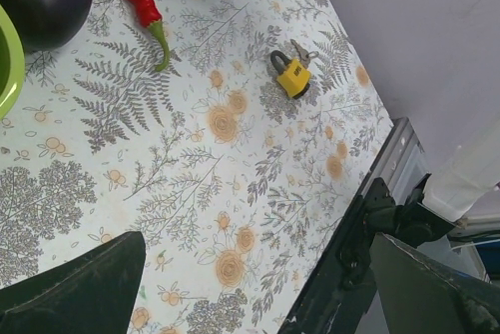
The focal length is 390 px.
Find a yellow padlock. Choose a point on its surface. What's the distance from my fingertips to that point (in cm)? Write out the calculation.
Where the fingertips would meet: pixel (258, 242), depth ≈ 14.9 cm
Yellow padlock: pixel (294, 76), depth ≈ 54.0 cm
Ahead = object depth − fingertip depth = 54.0 − 14.9 = 39.1 cm
Right of the fingertips ≈ 4.7 cm
Down from the fingertips ≈ -18.1 cm
Distance = √(ahead² + right² + down²) = √(39.1² + 4.7² + (-18.1)²) = 43.3 cm
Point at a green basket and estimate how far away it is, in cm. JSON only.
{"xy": [4, 55], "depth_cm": 25.3}
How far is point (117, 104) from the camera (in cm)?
38.4
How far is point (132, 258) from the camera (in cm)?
13.7
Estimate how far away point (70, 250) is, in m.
0.33
